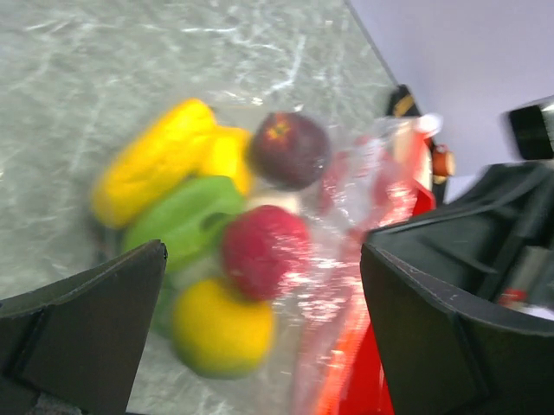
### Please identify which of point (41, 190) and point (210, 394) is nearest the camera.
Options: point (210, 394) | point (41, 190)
point (41, 190)

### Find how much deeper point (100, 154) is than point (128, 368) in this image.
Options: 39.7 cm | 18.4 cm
18.4 cm

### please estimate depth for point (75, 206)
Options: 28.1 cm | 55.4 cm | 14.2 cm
28.1 cm

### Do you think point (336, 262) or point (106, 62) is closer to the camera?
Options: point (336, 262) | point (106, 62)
point (336, 262)

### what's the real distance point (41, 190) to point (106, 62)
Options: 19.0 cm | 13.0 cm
13.0 cm

